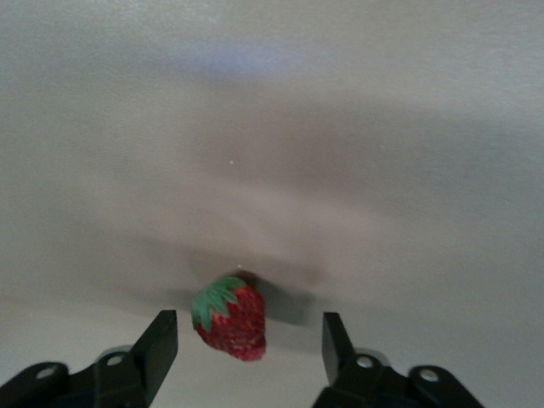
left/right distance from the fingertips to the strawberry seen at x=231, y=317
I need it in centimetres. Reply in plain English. 0.8 centimeters to the left to line up with the strawberry seen at x=231, y=317.
